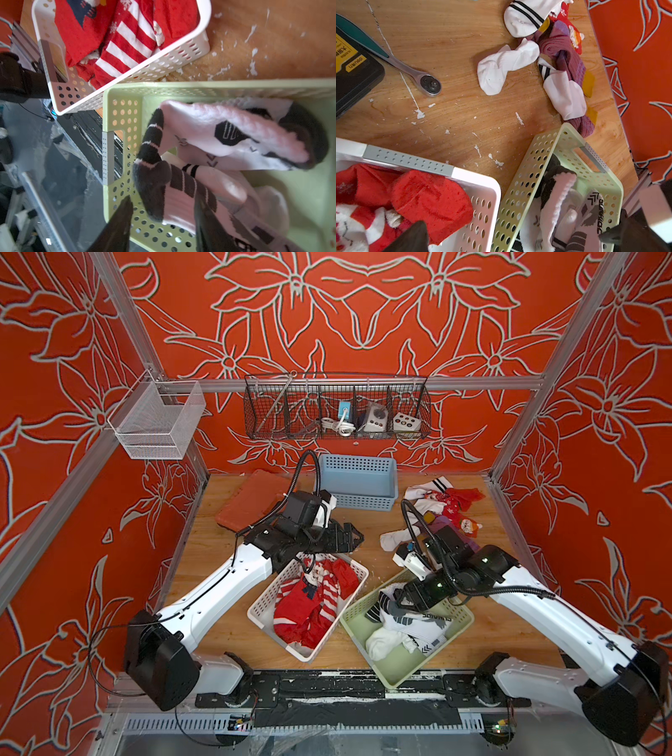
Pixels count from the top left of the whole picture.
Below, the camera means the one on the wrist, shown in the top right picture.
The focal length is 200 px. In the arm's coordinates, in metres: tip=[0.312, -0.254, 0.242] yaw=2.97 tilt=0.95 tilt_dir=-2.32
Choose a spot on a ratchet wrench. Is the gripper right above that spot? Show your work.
Ratchet wrench: at (394, 62)
Where the gripper would land: (438, 201)
Error right in the image: about -0.060 m
Error up in the image: about 0.162 m
Image right, in the arm's axes = (cos(yaw), sin(yaw)) = (cos(2.97), sin(2.97)) = (-0.985, 0.171)
Image up, in the arm's axes = (-sin(yaw), cos(yaw)) = (-0.171, -0.985)
Move = error right * image right + error up * image up = -0.060 * (-0.985, 0.171) + 0.162 * (-0.171, -0.985) = (0.031, -0.170) m
Target = tip + move = (0.312, -0.254) + (0.031, -0.170) = (0.343, -0.424) m
Distance to move = sqrt(0.031^2 + (-0.170)^2) = 0.173 m
Lined up (within 0.02 m)? 0.173 >= 0.02, so no
